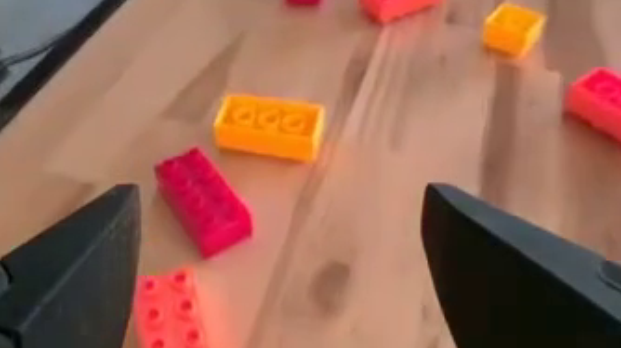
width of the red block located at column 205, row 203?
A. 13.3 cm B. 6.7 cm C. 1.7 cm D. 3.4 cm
D
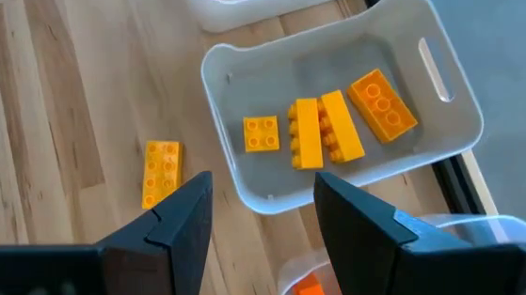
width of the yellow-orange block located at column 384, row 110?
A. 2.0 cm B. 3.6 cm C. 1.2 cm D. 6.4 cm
B
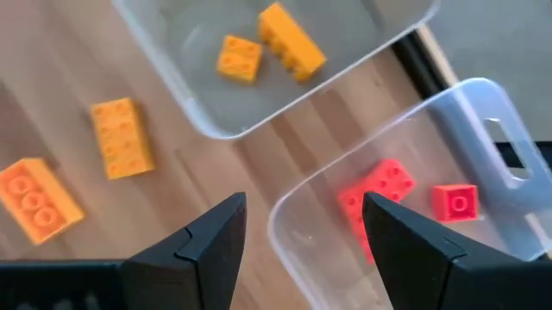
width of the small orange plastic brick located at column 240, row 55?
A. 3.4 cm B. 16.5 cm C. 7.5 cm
A
